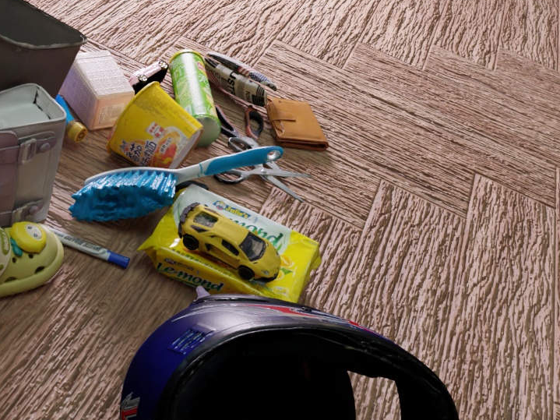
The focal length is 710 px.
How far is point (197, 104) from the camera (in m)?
1.28
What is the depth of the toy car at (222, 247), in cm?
97.9
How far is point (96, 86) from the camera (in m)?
1.20
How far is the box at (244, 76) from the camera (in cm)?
139.0
